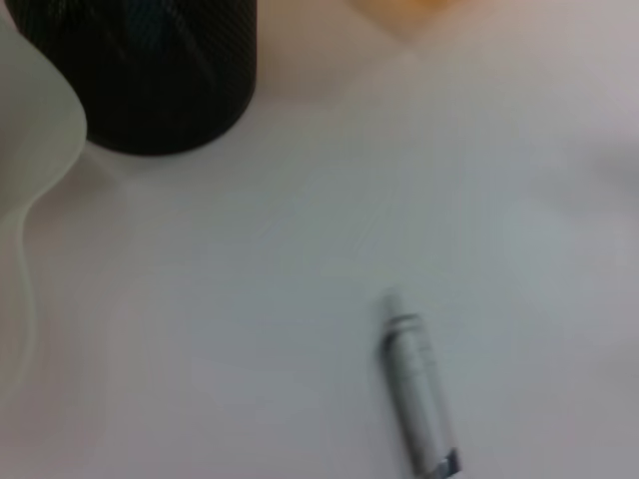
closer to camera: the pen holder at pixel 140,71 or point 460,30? the pen holder at pixel 140,71
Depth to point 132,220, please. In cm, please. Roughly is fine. 22 cm
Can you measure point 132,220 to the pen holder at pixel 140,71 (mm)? 55 mm
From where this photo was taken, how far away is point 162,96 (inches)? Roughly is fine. 8 in
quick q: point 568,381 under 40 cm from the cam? yep
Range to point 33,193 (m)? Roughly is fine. 0.17 m
